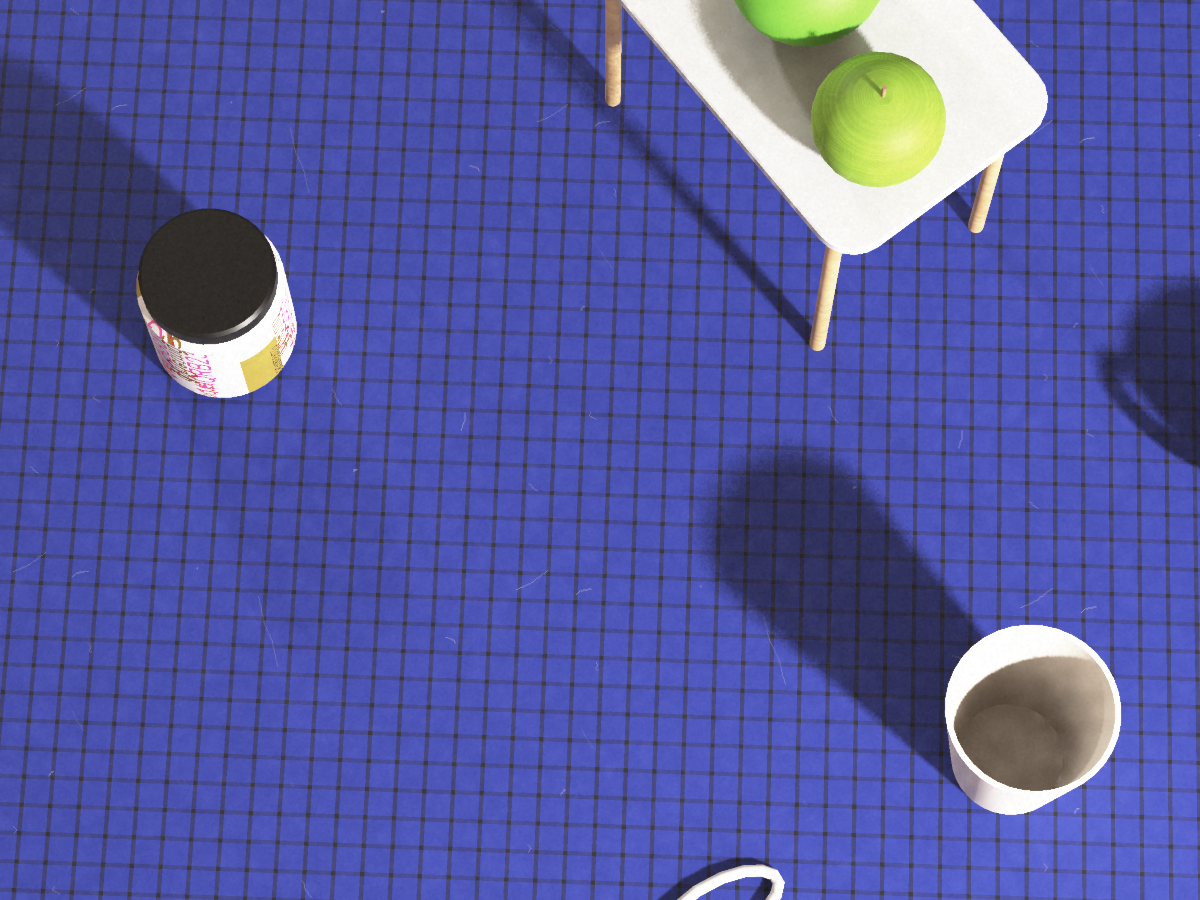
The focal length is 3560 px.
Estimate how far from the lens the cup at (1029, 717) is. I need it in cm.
I'd estimate 196 cm.
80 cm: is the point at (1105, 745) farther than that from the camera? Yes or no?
yes
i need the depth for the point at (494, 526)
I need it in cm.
Depth: 200 cm.
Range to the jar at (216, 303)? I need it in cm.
It's about 193 cm away.
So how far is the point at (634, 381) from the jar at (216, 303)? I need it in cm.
Best guess: 25 cm.
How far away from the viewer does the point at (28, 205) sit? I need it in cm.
Roughly 206 cm.
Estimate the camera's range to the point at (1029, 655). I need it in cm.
The depth is 190 cm.
